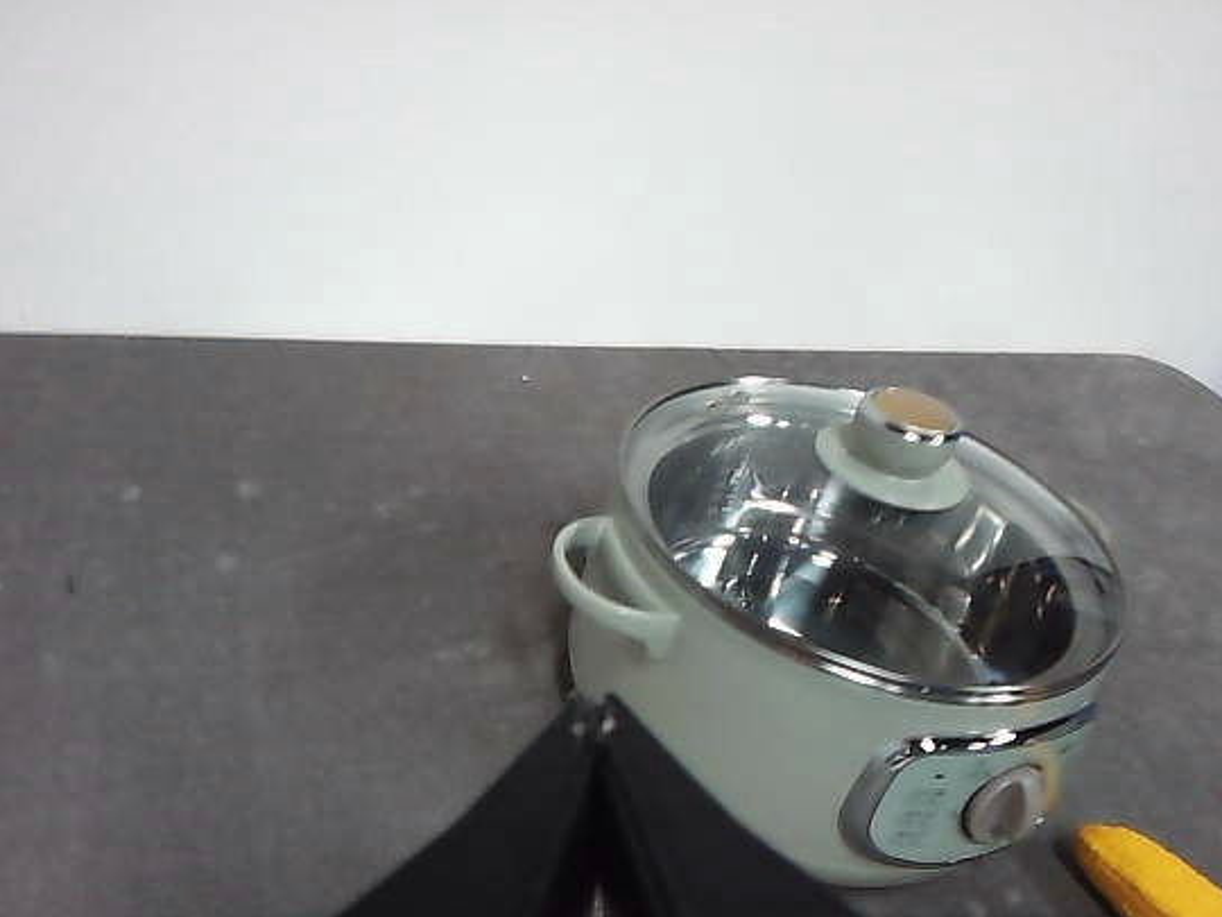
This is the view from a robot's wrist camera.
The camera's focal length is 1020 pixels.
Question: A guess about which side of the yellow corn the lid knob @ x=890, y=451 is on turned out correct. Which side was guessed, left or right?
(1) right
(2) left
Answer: 2

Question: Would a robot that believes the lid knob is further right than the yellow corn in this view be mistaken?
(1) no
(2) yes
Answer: 2

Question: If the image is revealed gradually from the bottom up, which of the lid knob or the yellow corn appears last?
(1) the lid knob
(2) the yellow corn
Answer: 1

